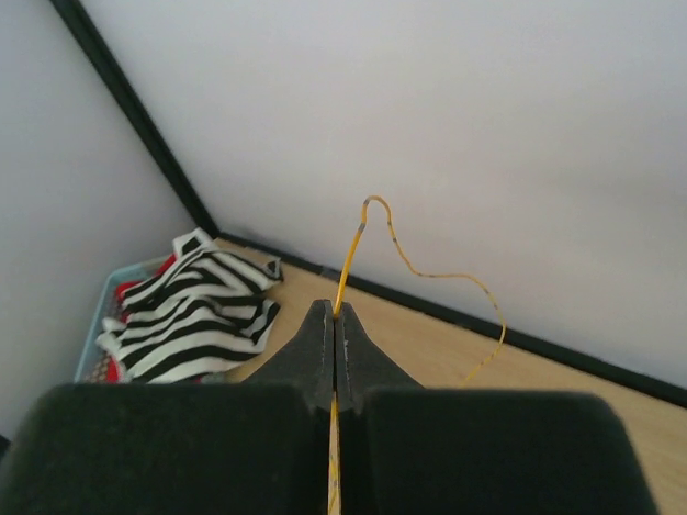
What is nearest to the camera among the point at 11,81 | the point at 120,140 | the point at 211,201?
the point at 11,81

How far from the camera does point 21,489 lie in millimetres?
29

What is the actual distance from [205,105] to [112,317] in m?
0.39

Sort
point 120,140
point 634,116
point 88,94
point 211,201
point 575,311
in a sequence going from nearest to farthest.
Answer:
point 634,116
point 575,311
point 88,94
point 120,140
point 211,201

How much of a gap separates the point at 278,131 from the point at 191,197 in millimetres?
375

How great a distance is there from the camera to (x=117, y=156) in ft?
2.50

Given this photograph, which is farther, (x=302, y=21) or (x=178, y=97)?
(x=178, y=97)

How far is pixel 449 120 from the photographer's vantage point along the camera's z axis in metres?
0.44

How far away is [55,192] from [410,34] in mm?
613

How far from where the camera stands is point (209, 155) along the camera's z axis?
0.76m

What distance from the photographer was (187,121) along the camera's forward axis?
71.2cm

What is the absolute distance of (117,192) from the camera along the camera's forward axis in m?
0.78

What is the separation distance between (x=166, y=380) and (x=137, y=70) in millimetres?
480

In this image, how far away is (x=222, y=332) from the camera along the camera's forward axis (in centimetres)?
64.8

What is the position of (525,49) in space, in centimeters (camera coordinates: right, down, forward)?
(14.8, -16.9, 34.7)

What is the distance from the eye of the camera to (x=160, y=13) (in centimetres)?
55.5

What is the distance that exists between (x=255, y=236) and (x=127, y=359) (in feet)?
1.15

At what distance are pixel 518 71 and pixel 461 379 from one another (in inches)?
15.70

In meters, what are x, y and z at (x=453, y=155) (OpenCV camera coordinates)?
(0.120, -0.111, 0.468)

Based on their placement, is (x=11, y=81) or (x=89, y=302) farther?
(x=89, y=302)

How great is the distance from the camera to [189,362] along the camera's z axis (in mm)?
598

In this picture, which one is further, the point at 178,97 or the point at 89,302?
the point at 89,302

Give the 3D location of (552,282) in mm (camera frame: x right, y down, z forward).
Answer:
(260, 32, 532)
